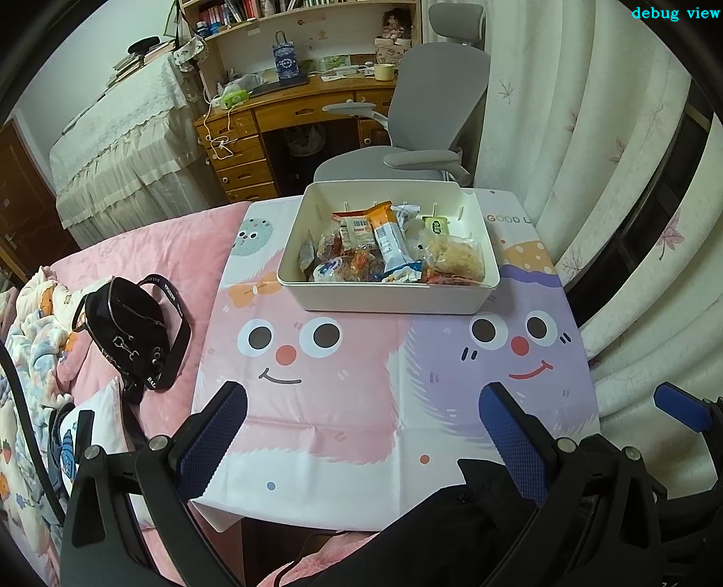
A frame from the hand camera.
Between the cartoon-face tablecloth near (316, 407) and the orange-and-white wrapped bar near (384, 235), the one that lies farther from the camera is the orange-and-white wrapped bar.
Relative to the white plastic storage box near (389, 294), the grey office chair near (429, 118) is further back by 38.7 centimeters.
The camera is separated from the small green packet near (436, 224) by 50.3 centimeters.
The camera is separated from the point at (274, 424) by 35.9 centimeters.
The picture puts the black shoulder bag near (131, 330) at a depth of 48.5 centimeters.
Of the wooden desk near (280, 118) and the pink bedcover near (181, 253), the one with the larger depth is the wooden desk.
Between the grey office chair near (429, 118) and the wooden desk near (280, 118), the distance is 72.9 centimeters.
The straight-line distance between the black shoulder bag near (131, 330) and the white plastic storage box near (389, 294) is 58.4 centimeters.
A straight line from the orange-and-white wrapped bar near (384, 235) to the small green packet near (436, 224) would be 12.5 centimeters long.
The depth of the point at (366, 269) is 43.4 centimeters.
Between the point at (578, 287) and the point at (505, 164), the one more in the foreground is the point at (578, 287).
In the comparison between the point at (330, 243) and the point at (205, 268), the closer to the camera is the point at (330, 243).
